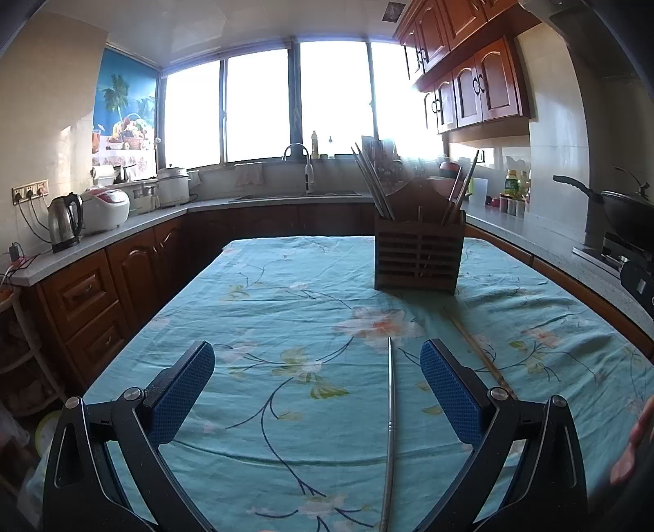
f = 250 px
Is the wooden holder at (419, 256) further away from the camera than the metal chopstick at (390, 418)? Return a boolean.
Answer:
True
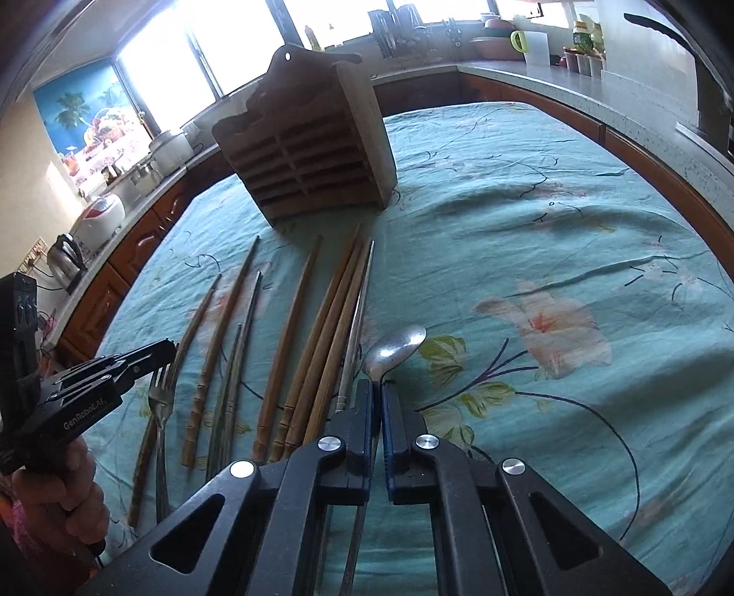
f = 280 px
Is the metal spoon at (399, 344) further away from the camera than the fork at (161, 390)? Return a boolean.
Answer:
False
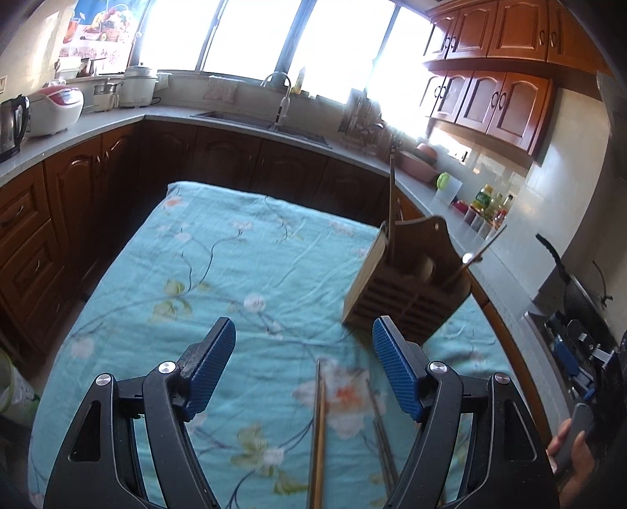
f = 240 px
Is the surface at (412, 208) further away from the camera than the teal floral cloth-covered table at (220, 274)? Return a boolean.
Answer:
True
